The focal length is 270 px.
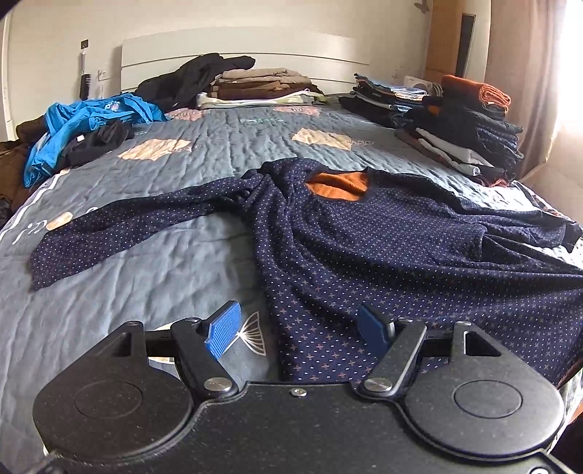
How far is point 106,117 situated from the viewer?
2.245 ft

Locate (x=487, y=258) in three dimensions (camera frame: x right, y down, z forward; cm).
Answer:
(29.6, 2.8, 35.0)

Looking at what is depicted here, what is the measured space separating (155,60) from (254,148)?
4.164 ft

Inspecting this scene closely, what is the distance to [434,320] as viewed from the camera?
0.256 meters

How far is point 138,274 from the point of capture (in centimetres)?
29.1

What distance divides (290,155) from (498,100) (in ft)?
2.320

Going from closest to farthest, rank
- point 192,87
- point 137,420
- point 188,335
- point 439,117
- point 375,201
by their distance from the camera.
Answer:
point 137,420
point 188,335
point 375,201
point 439,117
point 192,87

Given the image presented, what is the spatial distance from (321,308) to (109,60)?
196.1 cm

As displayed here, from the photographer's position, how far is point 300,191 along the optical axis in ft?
1.470

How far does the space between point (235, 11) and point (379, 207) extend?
5.461 ft

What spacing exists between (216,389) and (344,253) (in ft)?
0.940

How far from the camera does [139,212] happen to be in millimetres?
347

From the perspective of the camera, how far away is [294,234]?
1.203ft

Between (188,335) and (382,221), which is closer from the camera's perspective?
(188,335)

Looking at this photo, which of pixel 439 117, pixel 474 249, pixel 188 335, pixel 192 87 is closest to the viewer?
pixel 188 335

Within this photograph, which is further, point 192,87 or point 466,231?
point 192,87

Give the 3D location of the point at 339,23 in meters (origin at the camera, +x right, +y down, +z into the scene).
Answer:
(0.285, -1.495, 1.423)

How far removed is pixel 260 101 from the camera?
3.958 ft

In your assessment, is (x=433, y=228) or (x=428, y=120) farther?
(x=428, y=120)

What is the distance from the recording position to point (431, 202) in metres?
0.465

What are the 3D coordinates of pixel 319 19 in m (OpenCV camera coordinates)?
(0.143, -1.481, 1.379)

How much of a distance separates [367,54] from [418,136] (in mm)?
1204

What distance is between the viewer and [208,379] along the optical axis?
6.2 cm
